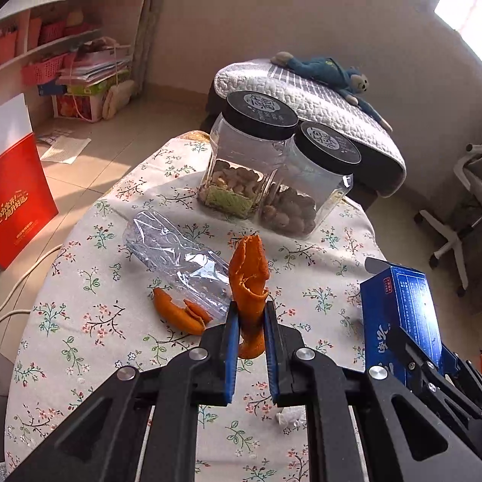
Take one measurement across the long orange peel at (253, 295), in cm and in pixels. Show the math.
Real span ≈ 1.5 cm
Edge pixels: (234, 298), (268, 294)
Span in pixels = √((268 - 234)² + (298 - 294)²) = 34 px
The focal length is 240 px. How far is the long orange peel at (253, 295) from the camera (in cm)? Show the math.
Distance from the camera = focal length · real span / span in pixels = 240 · 1.5 / 34 = 10.6 cm
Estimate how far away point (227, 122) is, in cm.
23.5
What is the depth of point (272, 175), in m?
0.299
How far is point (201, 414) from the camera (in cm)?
19.8
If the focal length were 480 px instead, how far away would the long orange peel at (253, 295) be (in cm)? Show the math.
Distance from the camera = focal length · real span / span in pixels = 480 · 1.5 / 34 = 21.2 cm
